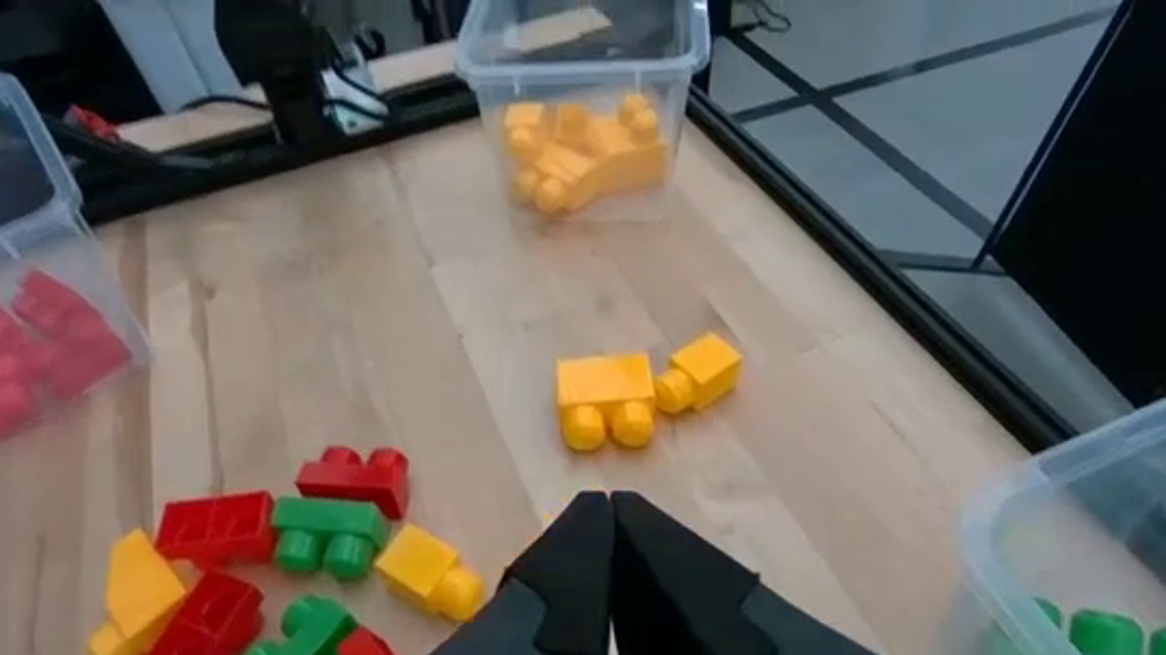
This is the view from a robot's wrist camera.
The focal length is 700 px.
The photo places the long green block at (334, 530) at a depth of 16 inches.
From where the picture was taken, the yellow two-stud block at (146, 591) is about 15 inches away.
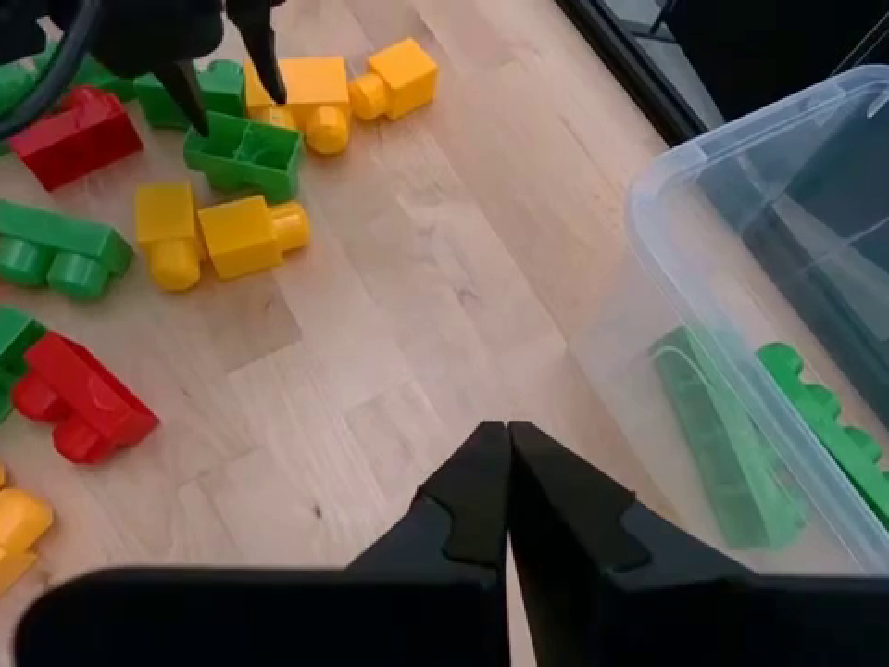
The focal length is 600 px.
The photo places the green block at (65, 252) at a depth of 13 inches.
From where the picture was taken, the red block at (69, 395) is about 11 inches away.
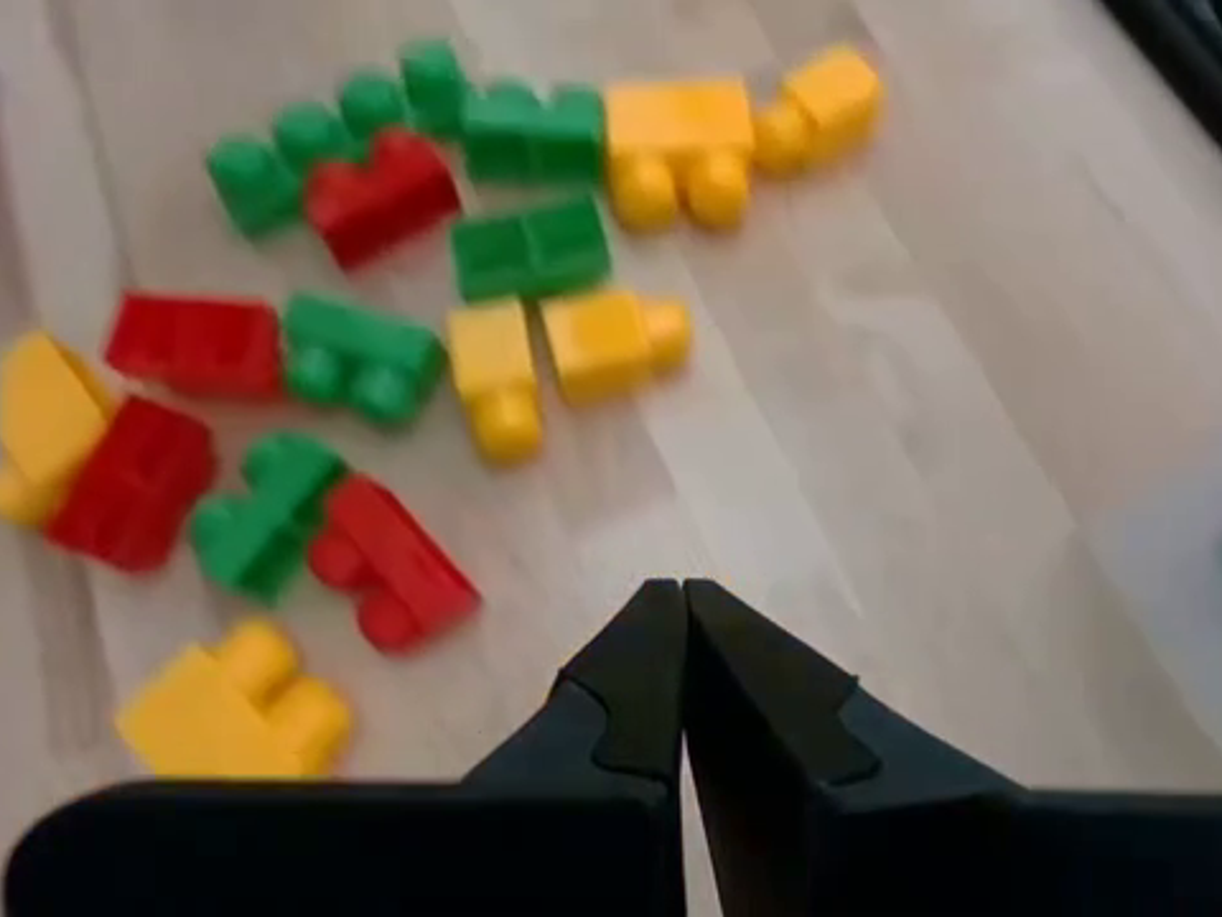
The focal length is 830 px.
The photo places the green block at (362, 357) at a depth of 13 inches.
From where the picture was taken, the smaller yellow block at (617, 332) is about 13 inches away.
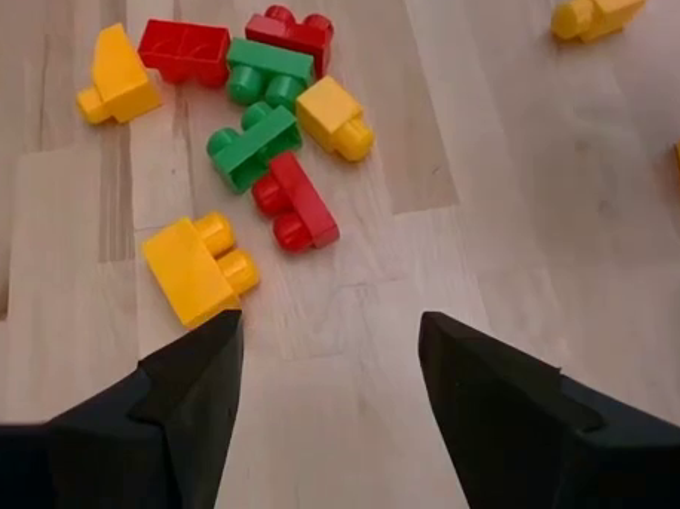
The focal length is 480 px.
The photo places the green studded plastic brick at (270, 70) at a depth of 14 inches.
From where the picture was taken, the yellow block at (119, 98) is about 14 inches away.
